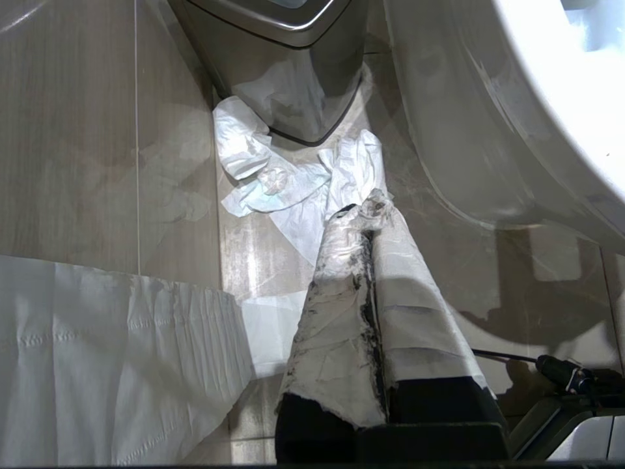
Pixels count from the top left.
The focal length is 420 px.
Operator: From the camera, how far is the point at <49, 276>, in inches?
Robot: The camera is 5.4 inches from the point at <49, 276>.
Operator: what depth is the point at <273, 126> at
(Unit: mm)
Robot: It's roughly 721 millimetres from the lens.
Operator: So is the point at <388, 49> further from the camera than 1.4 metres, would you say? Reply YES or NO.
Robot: NO
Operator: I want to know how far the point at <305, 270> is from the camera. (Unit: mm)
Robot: It's 702 millimetres away.
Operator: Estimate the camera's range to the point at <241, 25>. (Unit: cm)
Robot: 46.5 centimetres.
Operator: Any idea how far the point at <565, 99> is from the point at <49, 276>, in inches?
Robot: It comes to 10.8 inches.
